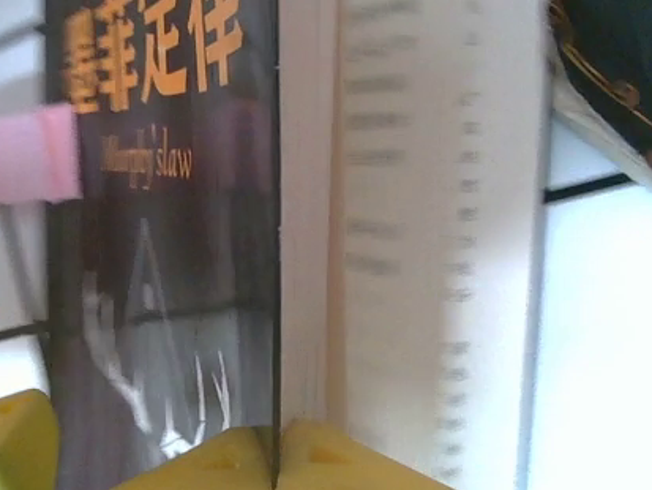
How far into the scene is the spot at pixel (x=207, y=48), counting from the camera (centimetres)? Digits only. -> 10.2
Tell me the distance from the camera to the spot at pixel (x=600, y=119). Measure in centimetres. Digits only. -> 16.2
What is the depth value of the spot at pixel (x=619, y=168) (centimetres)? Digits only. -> 16.7
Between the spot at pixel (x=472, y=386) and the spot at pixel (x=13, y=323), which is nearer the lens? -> spot at pixel (x=472, y=386)
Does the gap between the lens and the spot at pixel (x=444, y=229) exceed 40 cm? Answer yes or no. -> no
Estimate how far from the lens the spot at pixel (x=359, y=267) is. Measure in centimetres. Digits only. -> 18.4
